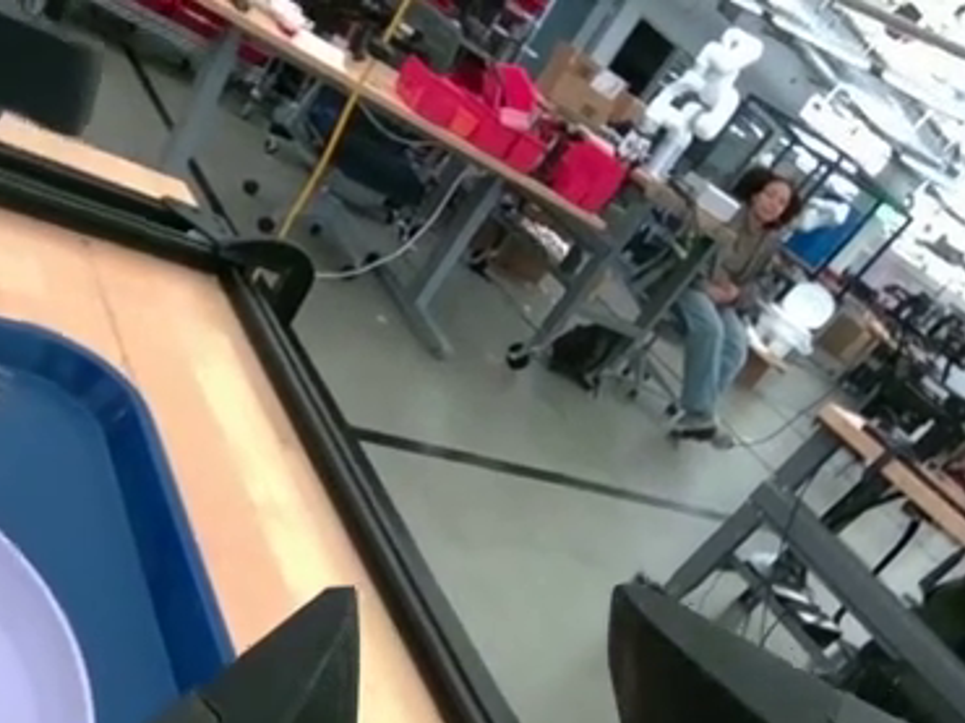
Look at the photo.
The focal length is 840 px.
* **the tray at (50, 460) L-R distance from jaws:** Left: 19.0 cm.
